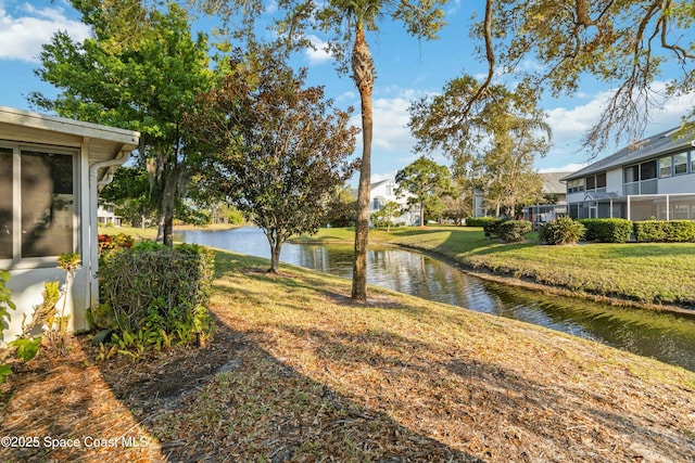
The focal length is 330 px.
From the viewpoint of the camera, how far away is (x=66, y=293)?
431 centimetres

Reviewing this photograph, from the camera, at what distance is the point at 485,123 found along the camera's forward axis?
29.2 feet

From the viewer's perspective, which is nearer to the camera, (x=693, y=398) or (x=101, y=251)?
(x=693, y=398)

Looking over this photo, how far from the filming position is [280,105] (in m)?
8.91

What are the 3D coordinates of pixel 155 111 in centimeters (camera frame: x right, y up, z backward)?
(-691, 435, -1177)

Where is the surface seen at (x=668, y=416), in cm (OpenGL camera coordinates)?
(335, -194, -341)

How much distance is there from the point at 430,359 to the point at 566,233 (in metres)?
14.6

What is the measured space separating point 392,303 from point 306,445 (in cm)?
527

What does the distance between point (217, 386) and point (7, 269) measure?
3.34 meters

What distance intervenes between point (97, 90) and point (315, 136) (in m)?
8.24

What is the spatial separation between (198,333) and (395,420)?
277 centimetres

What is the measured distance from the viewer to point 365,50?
668cm

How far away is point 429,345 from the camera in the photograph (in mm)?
4754

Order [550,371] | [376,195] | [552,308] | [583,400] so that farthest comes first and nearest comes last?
[376,195], [552,308], [550,371], [583,400]

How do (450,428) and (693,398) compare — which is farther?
(693,398)

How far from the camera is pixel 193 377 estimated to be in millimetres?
3471

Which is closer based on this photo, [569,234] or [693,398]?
[693,398]

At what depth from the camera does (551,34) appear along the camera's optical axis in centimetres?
697

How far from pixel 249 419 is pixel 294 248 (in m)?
24.6

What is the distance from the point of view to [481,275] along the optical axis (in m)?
14.6

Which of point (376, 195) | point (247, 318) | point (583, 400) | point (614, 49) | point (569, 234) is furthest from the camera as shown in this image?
point (376, 195)

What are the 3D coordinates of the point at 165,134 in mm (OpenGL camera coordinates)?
(-6582, 3497, -11812)

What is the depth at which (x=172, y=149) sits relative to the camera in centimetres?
1366
